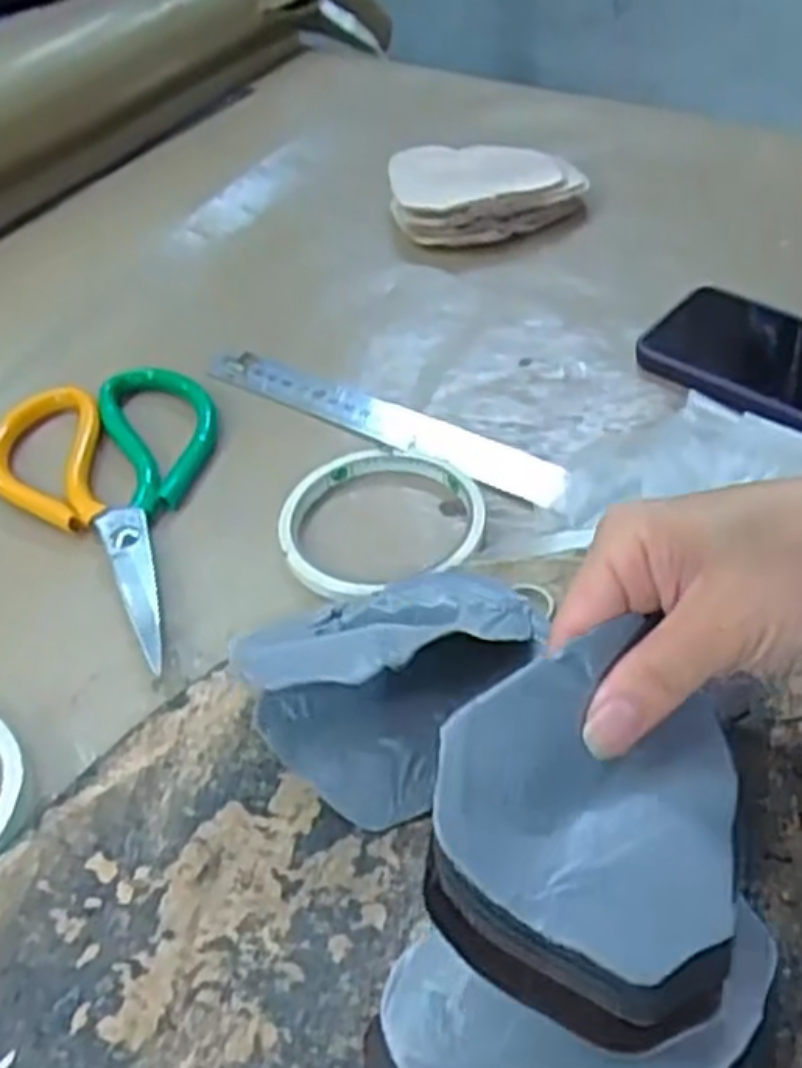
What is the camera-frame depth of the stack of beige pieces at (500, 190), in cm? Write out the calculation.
Edge pixels: (390, 190), (588, 190)
Real span across the line of sight ~ 12.3 cm
Apparent span = 588 - 390 = 198 px
Focal length ~ 1000 px
Depth = focal length * real span / apparent span = 1000 * 12.3 / 198 = 62.1 cm
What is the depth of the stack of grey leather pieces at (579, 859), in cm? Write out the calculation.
Edge pixels: (620, 615), (617, 1052)
Real span across the line of sight ~ 12.0 cm
Apparent span = sqrt((620 - 617)**2 + (1052 - 615)**2) = 437 px
Depth = focal length * real span / apparent span = 1000 * 12.0 / 437 = 27.5 cm
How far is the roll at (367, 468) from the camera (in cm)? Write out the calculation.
Edge pixels: (277, 523), (486, 523)
Real span across the line of sight ~ 9.2 cm
Apparent span = 486 - 277 = 209 px
Depth = focal length * real span / apparent span = 1000 * 9.2 / 209 = 44.0 cm
